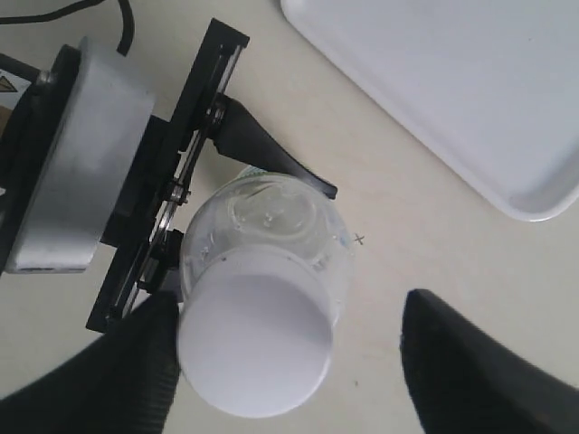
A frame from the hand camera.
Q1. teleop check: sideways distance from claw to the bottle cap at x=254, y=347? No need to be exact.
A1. Maybe 0.01 meters left.

